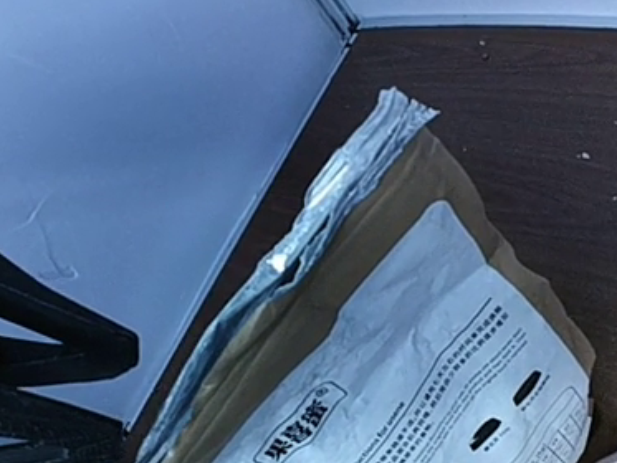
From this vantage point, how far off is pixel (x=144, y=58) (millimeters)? About 604 mm from the camera.
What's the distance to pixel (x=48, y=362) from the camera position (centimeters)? The depth is 15.9 cm.
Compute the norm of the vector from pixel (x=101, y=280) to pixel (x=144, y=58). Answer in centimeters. I get 26.2 cm.
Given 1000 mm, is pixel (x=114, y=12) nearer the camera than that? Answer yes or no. yes
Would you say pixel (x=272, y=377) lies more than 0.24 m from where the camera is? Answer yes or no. no
